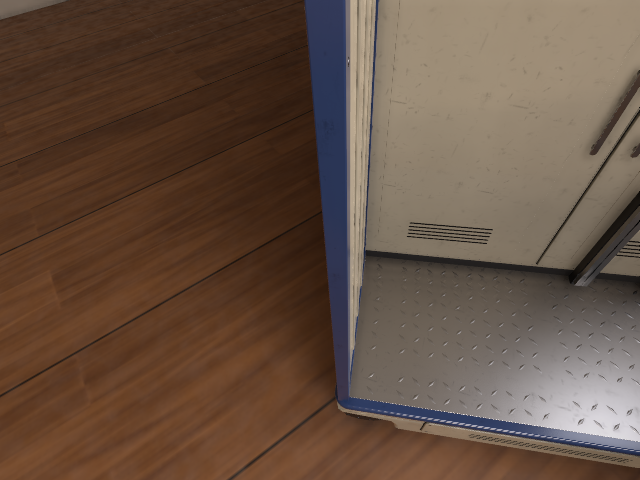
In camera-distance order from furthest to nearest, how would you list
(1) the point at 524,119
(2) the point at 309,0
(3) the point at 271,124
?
(3) the point at 271,124 > (1) the point at 524,119 > (2) the point at 309,0

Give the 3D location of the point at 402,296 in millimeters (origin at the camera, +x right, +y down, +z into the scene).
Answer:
(180, 123, 832)

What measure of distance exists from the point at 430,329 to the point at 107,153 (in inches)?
53.36

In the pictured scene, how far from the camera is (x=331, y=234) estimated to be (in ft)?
1.044

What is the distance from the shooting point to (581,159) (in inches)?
23.37

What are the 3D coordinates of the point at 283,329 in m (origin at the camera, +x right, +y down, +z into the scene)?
(-0.093, 0.229, 0.975)

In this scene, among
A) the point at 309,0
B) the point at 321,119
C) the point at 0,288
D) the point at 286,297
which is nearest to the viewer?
the point at 309,0

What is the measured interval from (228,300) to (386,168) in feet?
1.947

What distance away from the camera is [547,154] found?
595mm

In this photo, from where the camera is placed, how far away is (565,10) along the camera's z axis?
442mm

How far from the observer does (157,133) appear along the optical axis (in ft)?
5.027

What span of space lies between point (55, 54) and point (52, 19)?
51.7cm

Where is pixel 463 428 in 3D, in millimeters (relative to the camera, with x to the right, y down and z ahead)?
(259, 340, 688)

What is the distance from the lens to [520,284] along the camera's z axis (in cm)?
83.2

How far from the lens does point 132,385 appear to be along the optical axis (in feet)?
2.987

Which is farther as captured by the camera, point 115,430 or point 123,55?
point 123,55

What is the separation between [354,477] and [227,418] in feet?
0.980

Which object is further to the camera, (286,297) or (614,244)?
(286,297)

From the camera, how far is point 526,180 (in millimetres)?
641

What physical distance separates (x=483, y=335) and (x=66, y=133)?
171.1cm

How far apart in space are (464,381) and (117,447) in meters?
0.743

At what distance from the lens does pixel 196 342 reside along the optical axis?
0.968m
